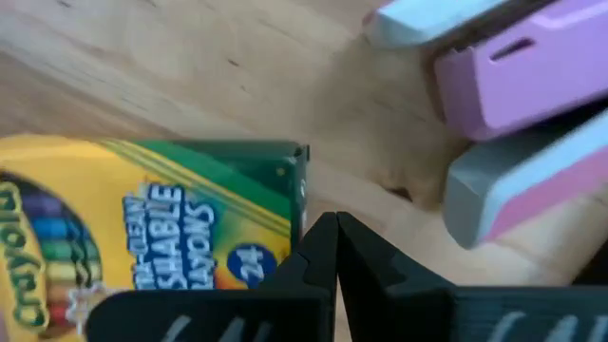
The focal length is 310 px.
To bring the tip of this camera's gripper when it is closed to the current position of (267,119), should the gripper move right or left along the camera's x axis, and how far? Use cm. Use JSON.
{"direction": "left", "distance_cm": 2.6}

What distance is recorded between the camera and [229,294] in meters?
0.035

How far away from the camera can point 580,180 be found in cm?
9.1

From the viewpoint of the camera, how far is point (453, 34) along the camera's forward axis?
0.104 metres

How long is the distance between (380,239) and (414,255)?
0.178 ft

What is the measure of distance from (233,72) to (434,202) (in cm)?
9.0

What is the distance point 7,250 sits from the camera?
9.6 centimetres

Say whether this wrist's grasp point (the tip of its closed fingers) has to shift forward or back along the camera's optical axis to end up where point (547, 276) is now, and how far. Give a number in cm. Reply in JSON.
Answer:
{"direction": "forward", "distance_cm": 2.2}

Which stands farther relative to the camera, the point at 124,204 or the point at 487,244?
the point at 487,244

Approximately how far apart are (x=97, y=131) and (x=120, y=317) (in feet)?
0.326

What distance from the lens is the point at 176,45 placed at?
0.104m

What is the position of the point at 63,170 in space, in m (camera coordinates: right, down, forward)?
(-0.072, 0.000, 0.089)

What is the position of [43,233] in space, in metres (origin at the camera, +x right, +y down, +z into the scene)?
(-0.084, 0.020, 0.095)

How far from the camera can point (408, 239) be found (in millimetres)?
125

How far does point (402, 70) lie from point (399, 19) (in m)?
0.032

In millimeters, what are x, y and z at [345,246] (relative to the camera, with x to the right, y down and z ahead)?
(10, 21, 85)

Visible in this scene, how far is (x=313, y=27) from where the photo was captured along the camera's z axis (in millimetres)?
103

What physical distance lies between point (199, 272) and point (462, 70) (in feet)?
0.326

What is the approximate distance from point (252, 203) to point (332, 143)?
39mm

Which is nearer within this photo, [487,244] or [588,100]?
[588,100]

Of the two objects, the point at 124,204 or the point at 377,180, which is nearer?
the point at 124,204

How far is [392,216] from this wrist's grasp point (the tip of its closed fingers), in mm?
26

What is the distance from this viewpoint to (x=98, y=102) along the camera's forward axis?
0.108 m

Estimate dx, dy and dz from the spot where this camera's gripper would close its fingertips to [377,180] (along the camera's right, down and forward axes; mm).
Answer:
(16, -15, 9)

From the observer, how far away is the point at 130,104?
109 millimetres
